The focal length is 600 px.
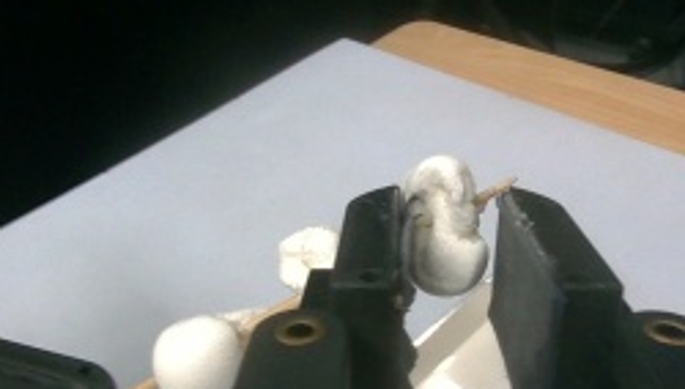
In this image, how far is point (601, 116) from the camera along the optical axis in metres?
0.430

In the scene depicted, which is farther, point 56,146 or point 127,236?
point 56,146

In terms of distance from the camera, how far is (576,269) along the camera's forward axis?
0.074 metres

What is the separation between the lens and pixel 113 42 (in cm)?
101.0

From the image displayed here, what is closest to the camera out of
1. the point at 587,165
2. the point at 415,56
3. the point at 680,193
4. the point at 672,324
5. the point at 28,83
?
the point at 672,324

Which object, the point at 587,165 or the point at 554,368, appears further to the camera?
the point at 587,165

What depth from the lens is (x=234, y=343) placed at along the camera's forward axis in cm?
12.2

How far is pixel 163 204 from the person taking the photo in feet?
1.414

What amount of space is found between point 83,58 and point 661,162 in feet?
2.938

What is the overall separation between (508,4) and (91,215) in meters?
1.378

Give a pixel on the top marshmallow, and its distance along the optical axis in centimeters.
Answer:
(442, 226), 9.4 centimeters

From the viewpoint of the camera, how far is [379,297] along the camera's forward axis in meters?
0.075

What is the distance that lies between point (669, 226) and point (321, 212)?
20.6cm

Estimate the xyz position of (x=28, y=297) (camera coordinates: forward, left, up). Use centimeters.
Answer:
(38.6, 19.5, -6.5)

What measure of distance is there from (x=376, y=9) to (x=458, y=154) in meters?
1.118

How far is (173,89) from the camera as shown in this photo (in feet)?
3.638

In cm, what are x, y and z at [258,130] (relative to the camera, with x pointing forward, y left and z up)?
(48.1, 6.5, 5.1)

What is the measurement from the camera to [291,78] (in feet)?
1.761
